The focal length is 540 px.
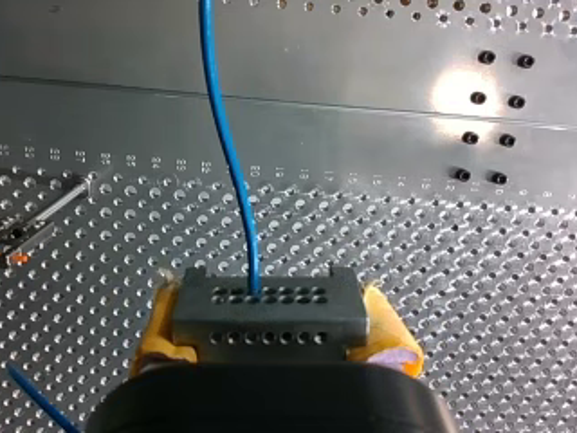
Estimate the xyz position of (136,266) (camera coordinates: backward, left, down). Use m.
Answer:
(-0.455, 0.130, 0.042)

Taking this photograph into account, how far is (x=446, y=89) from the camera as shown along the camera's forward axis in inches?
16.90

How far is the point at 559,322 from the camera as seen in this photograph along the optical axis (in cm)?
49.4

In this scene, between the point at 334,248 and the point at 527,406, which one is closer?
the point at 334,248

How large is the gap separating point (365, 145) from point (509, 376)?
0.26 metres

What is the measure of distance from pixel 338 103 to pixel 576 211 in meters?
0.22

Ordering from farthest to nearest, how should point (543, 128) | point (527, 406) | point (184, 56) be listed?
point (527, 406), point (543, 128), point (184, 56)

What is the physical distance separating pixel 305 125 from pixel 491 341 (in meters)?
0.26

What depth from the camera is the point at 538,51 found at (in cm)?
42.5

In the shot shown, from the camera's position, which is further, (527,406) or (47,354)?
(527,406)

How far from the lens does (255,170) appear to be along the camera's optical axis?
1.438ft

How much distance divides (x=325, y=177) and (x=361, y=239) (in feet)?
0.20

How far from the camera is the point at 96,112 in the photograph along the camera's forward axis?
1.373 feet

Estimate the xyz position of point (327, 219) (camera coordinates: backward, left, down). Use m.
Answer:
(-0.454, -0.032, 0.002)

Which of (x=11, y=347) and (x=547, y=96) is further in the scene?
(x=11, y=347)

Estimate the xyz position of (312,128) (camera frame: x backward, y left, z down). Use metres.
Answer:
(-0.431, -0.019, -0.069)

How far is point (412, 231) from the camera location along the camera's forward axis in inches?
18.16

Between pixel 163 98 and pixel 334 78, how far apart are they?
13.3 cm

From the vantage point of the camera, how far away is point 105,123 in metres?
0.42

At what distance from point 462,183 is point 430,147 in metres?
0.04

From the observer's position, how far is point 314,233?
457mm

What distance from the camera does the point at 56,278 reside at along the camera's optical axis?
0.46m

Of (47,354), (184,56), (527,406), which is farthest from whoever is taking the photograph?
(527,406)
